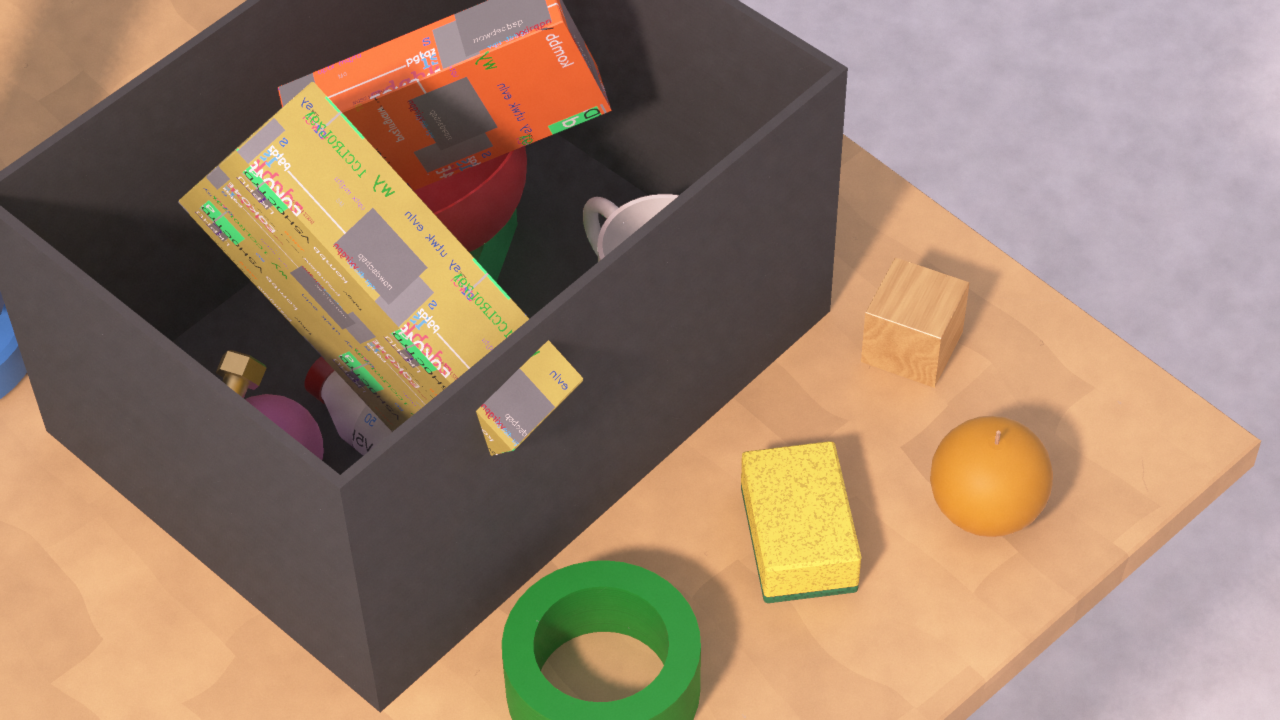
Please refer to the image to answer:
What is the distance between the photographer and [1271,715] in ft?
7.875

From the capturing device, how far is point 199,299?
1.616 metres

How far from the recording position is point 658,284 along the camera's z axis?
142.5 centimetres

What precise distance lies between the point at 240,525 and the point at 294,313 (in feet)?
0.416

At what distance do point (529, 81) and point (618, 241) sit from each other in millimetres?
149

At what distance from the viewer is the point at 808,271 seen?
1.571 meters

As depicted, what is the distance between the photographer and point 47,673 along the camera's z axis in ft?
4.822

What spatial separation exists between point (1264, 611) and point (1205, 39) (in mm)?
791

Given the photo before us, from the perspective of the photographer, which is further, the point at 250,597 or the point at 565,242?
the point at 565,242

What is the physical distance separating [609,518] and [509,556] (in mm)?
88

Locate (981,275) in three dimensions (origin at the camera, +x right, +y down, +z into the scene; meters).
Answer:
(0.222, -0.055, 1.648)

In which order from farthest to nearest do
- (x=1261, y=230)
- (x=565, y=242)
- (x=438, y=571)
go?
1. (x=1261, y=230)
2. (x=565, y=242)
3. (x=438, y=571)

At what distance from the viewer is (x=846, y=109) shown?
9.512 ft

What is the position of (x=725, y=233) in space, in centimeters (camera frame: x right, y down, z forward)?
(4.9, -7.2, 145.4)

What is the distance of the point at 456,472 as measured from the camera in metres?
1.363

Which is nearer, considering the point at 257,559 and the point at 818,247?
the point at 257,559

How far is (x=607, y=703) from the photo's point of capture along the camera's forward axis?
4.584 ft
